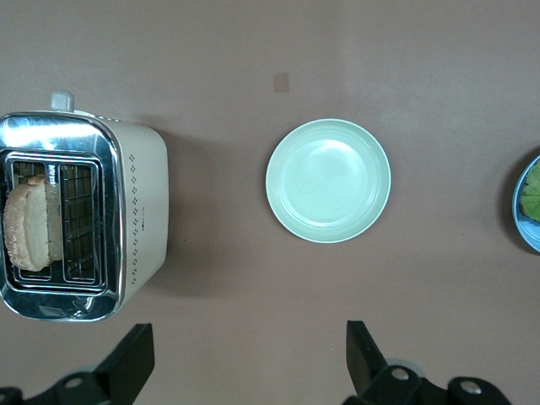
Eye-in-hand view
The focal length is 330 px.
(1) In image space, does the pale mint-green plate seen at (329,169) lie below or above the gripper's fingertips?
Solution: above
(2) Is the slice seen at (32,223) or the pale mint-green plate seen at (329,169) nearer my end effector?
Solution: the slice
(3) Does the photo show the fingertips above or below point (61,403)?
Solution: above
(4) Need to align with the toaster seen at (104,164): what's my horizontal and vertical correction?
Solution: 7 inches to the left; 4 inches up
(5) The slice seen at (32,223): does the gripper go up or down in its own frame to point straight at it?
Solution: up
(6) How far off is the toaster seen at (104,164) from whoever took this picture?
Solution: 14 inches
